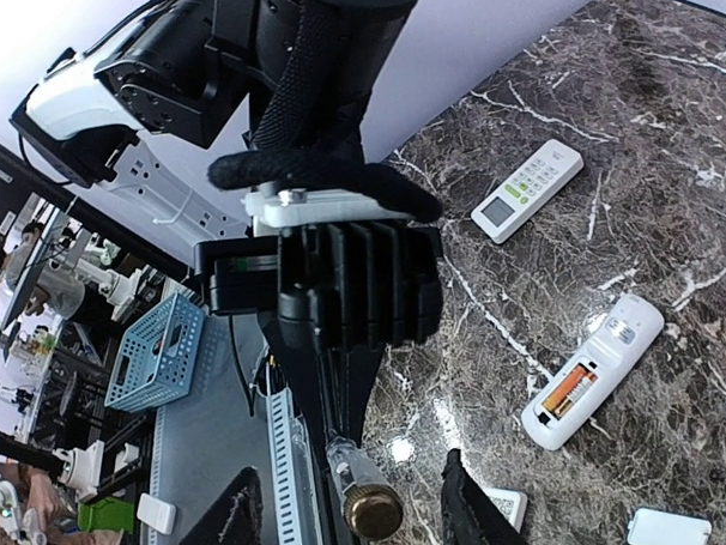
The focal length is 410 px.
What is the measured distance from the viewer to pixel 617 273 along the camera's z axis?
1.046 ft

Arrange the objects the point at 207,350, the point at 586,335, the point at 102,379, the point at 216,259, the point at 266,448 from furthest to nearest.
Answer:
the point at 102,379
the point at 207,350
the point at 266,448
the point at 586,335
the point at 216,259

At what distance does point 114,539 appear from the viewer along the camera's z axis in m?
0.681

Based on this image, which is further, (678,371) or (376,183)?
(678,371)

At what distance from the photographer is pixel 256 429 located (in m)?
0.528

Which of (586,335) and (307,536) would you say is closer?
(586,335)

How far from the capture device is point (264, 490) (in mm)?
458

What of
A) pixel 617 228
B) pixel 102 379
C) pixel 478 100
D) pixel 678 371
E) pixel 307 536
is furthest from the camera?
pixel 102 379

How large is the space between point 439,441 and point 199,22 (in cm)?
37.2

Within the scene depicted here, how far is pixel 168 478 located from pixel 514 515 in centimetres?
61.1

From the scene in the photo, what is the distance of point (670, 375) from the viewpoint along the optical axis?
0.248 metres

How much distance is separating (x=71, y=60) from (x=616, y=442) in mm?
529

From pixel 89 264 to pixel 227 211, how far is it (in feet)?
2.670

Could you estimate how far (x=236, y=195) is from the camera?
65.4 centimetres

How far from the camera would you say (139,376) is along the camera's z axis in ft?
2.765

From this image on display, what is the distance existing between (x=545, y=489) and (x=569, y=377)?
3.57 inches

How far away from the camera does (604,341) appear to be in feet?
0.919

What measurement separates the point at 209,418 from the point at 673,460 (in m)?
0.637

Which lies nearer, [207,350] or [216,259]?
[216,259]

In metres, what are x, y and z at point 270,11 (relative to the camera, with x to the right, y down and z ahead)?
(-0.032, -0.094, 0.124)

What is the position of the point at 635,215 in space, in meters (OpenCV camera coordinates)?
(0.259, -0.055, 0.329)

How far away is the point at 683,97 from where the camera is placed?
1.100 ft

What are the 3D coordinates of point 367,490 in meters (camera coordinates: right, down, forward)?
(0.001, 0.049, 0.084)
